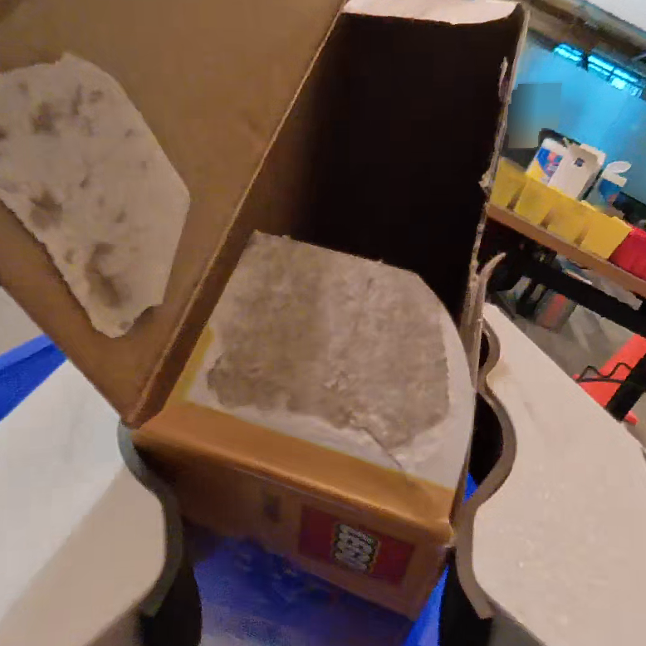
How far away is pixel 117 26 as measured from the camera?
0.076 m

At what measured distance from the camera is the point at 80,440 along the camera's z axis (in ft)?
0.302

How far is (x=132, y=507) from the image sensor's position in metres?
0.081

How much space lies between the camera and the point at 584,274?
7.037 feet

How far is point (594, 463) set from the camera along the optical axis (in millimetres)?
88
